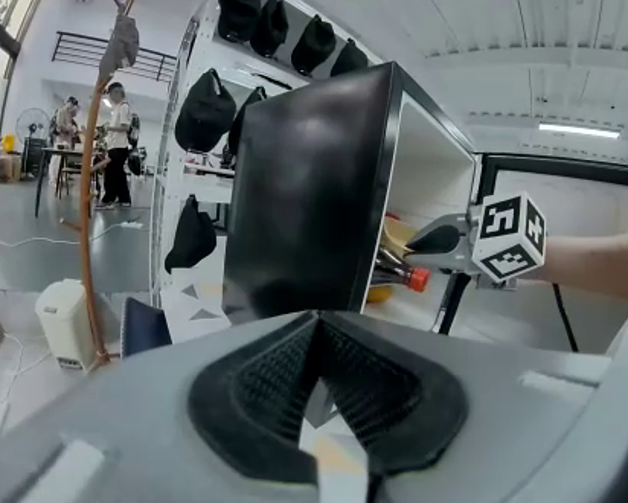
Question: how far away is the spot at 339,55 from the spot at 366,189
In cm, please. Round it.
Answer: Somewhere around 105 cm.

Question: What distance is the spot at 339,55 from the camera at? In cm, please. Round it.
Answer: 82 cm.

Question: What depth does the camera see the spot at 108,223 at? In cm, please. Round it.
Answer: I'd say 211 cm.

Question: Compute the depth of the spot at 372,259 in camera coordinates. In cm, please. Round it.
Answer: That's 24 cm.

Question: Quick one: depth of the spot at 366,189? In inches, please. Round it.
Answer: 8 in from the camera.

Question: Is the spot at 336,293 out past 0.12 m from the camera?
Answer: Yes

